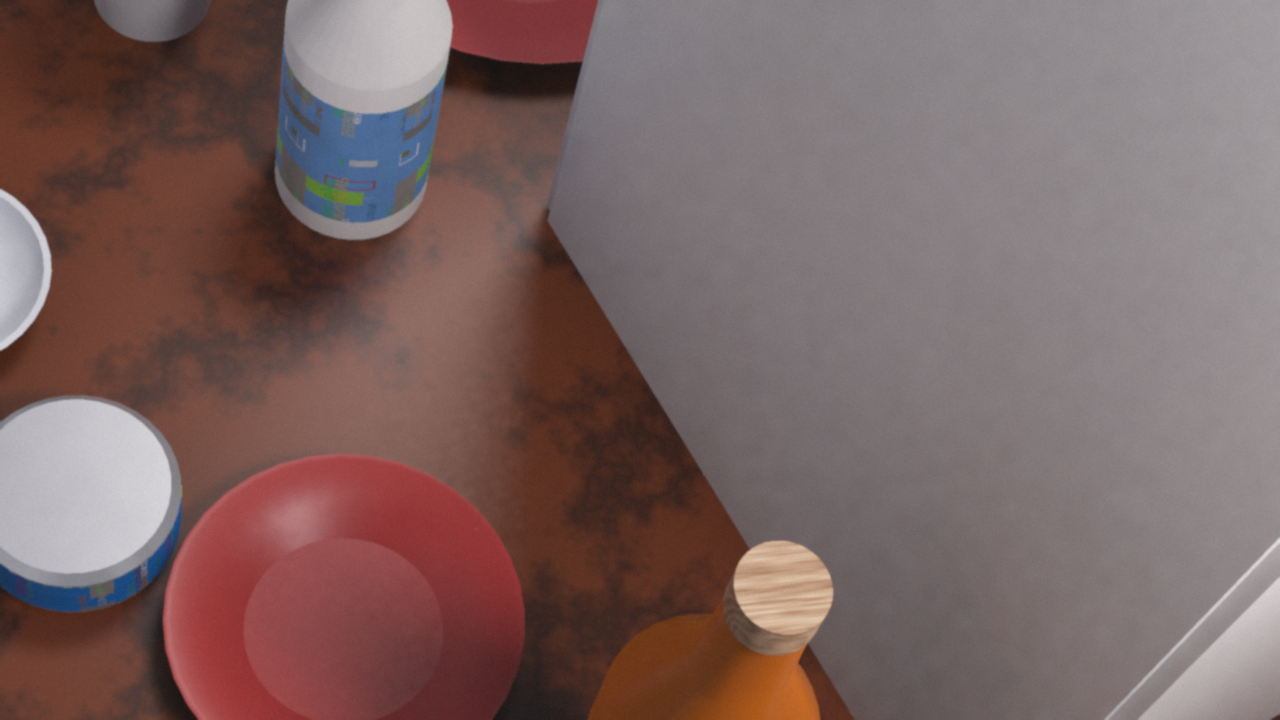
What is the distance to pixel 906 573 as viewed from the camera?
3.106ft

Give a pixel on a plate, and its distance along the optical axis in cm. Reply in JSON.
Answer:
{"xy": [343, 599], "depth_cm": 102.9}

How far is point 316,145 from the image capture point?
1.05 meters

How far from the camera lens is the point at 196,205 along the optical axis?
3.638ft

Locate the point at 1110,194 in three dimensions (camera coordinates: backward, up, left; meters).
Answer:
(-0.727, 0.048, -0.137)

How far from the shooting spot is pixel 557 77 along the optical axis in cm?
117.3

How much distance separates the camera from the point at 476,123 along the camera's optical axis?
3.785 feet

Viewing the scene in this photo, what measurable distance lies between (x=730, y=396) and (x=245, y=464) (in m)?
0.21

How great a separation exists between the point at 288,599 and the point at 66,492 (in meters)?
0.10

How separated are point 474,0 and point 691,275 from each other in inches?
9.19

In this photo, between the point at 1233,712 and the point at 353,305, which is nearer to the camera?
the point at 1233,712

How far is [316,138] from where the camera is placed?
3.444 feet

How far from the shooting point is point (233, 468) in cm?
105.3

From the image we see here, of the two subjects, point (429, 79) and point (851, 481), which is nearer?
point (851, 481)

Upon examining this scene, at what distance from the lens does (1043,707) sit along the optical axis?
0.89 meters

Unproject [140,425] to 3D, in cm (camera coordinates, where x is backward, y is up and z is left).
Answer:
(-101.7, -2.7, 20.4)

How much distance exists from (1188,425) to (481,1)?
21.09 inches

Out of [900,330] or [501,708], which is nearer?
[900,330]
